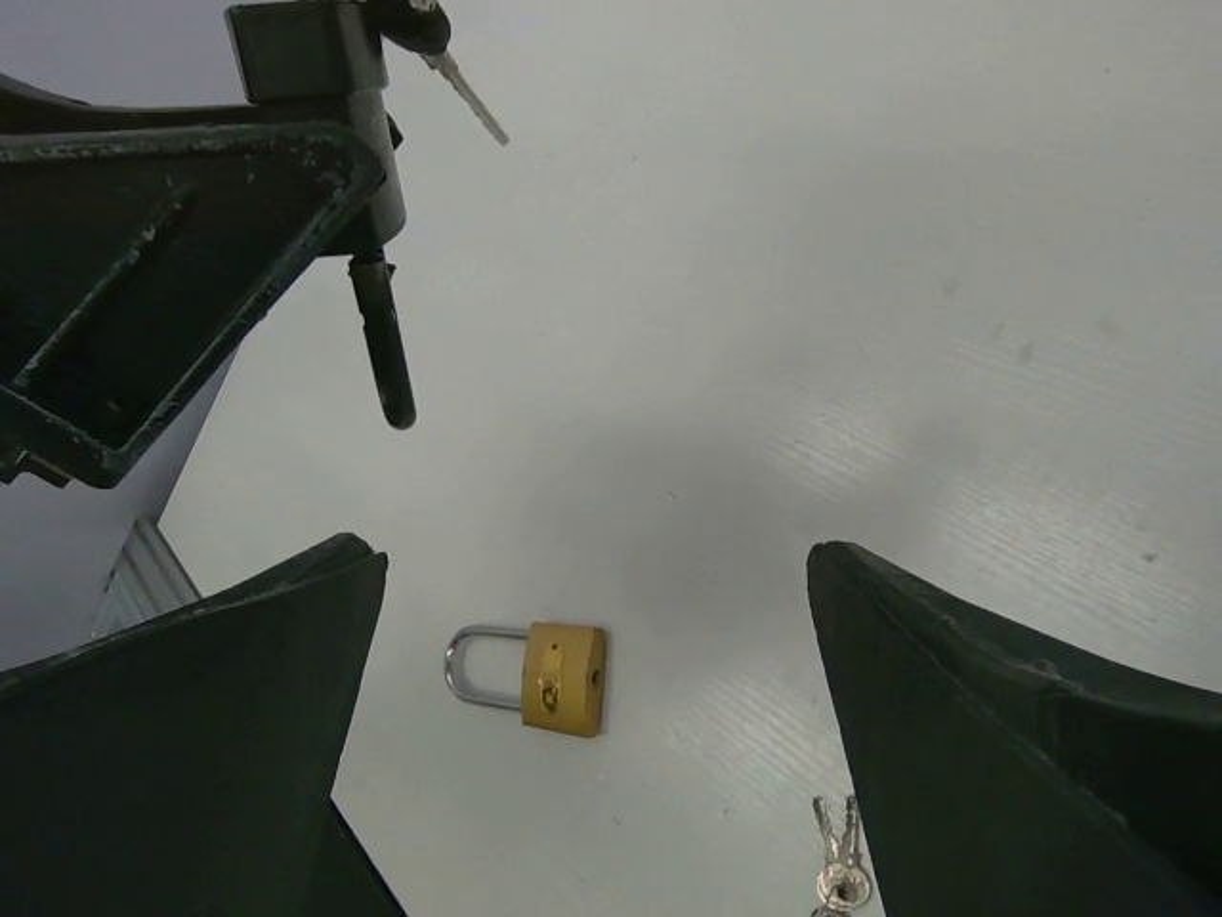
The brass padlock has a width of 49 millimeters.
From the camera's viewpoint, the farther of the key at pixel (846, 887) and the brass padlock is the brass padlock.
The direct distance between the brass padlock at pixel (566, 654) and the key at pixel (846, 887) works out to 170 millimeters.
